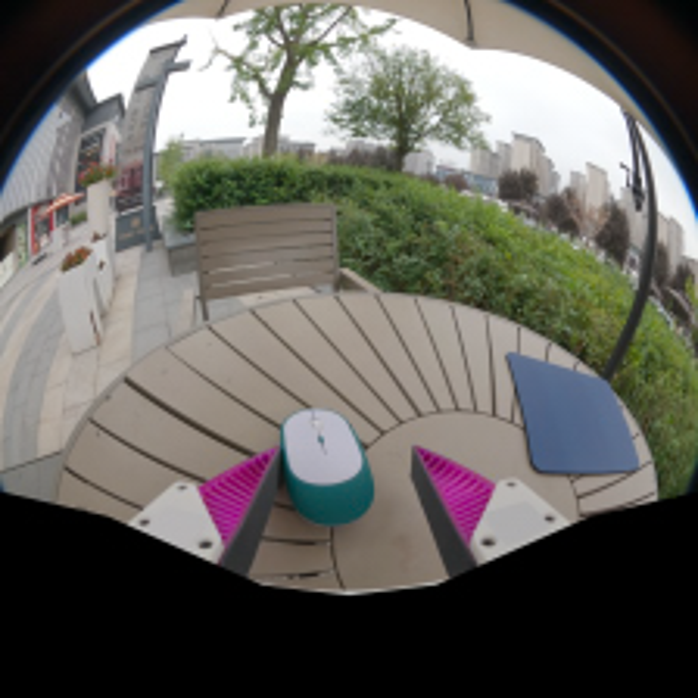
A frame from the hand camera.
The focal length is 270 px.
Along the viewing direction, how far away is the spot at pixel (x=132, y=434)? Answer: 18.0 cm.
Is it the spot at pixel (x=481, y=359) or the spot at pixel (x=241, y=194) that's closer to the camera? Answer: The spot at pixel (x=481, y=359).
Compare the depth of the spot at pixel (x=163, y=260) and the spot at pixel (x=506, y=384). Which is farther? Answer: The spot at pixel (x=163, y=260).
